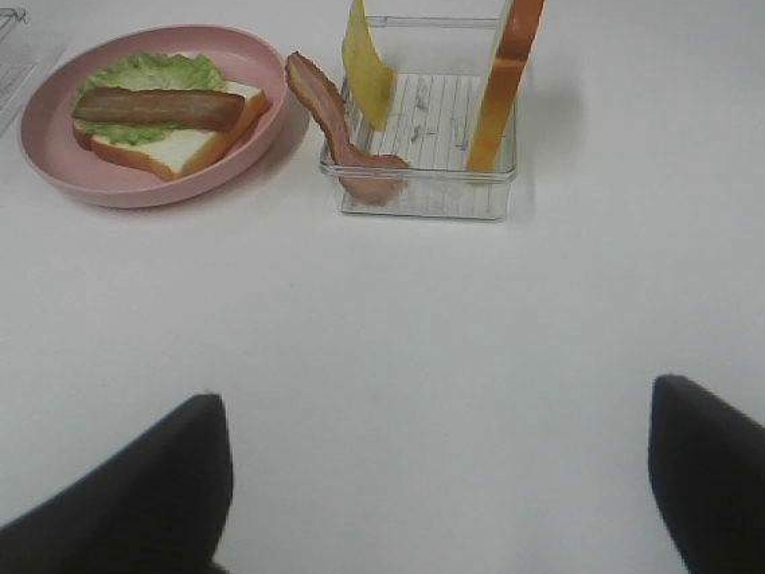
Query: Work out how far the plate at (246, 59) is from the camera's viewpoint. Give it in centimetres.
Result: Maybe 58 cm.
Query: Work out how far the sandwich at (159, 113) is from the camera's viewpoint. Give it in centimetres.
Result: Maybe 51 cm.
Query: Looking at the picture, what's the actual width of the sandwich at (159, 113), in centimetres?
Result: Looks like 14 cm.
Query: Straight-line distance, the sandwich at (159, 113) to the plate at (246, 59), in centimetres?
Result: The distance is about 11 cm.
